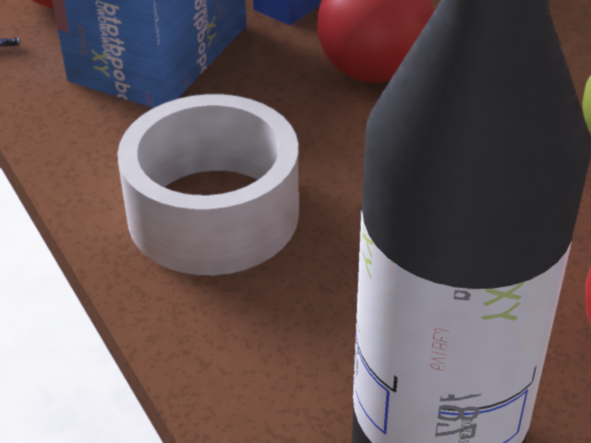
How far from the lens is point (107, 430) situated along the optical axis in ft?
5.228

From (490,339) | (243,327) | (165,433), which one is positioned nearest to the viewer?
(490,339)

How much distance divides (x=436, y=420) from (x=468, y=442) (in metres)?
0.019

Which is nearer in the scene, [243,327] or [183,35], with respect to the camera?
[243,327]

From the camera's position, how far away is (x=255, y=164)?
0.631 m

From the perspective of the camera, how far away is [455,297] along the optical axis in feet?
1.218

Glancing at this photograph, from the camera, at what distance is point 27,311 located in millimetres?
1766

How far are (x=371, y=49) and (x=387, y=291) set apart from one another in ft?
0.999

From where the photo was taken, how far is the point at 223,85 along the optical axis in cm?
70.6

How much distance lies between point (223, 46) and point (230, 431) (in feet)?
1.023

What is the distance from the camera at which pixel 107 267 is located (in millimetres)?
587

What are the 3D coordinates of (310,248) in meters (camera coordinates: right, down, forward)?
(0.008, 0.015, 0.596)

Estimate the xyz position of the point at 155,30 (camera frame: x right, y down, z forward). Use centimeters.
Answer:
(-8.3, -11.3, 64.5)

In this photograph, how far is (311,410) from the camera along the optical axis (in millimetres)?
516

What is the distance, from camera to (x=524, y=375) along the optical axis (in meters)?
0.411

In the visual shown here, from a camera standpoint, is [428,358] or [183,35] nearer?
[428,358]

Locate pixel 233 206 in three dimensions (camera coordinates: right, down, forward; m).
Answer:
(-0.031, -0.008, 0.551)

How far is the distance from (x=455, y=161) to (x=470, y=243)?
30mm

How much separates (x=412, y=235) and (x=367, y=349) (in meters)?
0.078

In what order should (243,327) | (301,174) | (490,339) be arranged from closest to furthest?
1. (490,339)
2. (243,327)
3. (301,174)

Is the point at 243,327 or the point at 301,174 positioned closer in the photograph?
the point at 243,327

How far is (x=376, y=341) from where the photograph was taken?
0.412 meters

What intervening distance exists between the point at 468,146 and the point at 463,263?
0.044 meters
